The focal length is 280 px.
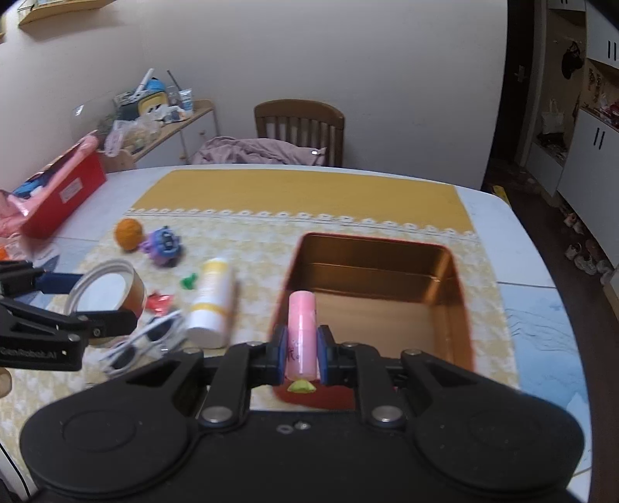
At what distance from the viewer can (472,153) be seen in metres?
1.10

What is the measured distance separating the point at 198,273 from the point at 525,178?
2.96 m

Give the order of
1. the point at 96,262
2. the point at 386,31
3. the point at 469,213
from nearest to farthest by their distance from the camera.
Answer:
the point at 96,262, the point at 469,213, the point at 386,31

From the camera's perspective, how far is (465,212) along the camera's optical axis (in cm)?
47.2

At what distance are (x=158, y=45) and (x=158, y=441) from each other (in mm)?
1544

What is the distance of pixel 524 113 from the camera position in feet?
6.50

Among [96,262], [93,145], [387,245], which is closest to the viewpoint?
[387,245]

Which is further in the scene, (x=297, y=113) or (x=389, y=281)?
(x=297, y=113)

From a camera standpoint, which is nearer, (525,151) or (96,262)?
(96,262)

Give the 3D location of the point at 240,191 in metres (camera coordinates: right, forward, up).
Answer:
(-0.125, 0.552, 0.144)

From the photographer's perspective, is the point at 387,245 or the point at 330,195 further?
the point at 330,195

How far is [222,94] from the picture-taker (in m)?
1.12

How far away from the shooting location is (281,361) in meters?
0.10

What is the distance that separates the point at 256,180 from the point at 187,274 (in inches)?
10.77

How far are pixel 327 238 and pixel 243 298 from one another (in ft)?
0.42

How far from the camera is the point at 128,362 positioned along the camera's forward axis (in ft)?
0.93

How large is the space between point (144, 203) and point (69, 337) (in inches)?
21.13

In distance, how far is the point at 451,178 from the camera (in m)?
1.21

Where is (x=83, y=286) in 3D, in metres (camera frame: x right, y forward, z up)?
(-0.190, 0.196, -0.020)

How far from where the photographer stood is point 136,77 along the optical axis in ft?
3.16

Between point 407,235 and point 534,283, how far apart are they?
0.23 metres

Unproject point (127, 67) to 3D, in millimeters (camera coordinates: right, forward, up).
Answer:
(-788, 884, 886)

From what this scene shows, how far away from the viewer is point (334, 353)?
10.3cm
